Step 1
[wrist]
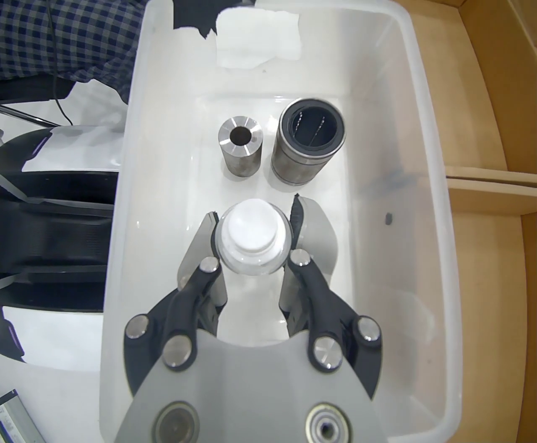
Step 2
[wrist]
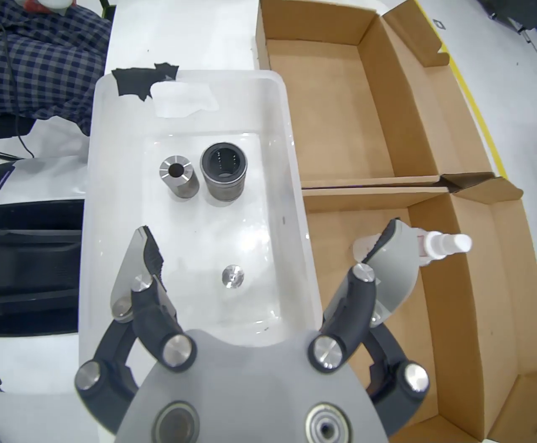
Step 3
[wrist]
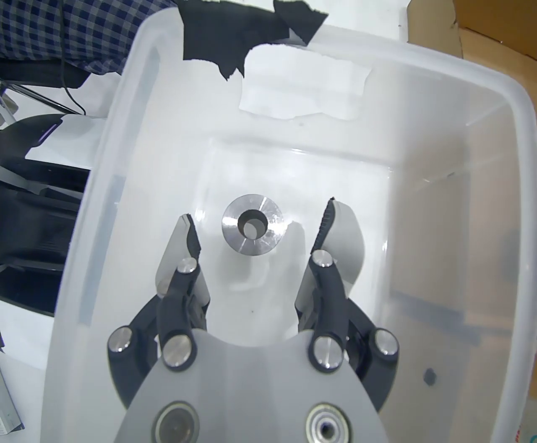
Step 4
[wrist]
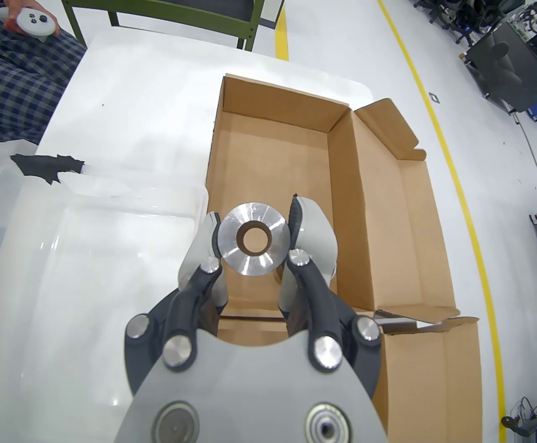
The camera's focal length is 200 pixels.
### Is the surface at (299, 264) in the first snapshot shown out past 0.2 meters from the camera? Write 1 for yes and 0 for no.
0

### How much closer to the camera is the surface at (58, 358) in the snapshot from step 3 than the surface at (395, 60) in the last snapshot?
1.759 meters.

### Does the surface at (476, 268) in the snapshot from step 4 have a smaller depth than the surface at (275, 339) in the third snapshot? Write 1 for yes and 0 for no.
0

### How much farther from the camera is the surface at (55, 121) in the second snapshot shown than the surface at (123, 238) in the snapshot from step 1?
0.732 meters.

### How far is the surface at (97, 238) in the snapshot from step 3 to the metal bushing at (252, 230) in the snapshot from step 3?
Around 0.077 meters.

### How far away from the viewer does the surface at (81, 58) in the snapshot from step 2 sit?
Around 0.375 meters.

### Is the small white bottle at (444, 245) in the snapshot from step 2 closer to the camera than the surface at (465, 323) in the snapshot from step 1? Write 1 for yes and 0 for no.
1

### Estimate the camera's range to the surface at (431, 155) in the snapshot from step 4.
Around 1.482 meters.

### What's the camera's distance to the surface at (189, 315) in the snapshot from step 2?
Around 0.248 meters.

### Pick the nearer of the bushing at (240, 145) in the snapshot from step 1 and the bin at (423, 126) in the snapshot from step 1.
The bin.

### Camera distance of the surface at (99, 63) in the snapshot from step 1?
Around 0.363 meters.

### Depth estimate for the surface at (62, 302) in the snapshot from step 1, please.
Around 0.417 meters.

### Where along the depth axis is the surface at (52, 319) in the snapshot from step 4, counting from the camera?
Around 0.215 meters.

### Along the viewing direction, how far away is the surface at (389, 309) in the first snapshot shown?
Around 0.153 meters.

